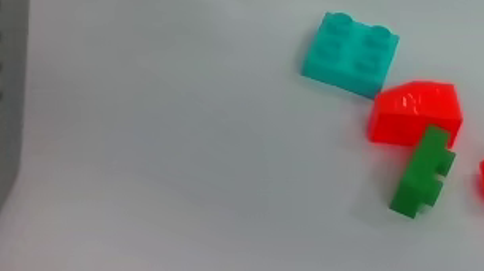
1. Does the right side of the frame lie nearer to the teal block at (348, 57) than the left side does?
yes
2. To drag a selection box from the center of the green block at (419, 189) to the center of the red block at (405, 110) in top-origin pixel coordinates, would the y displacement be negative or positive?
negative
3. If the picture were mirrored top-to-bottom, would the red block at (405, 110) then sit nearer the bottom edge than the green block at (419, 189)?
yes
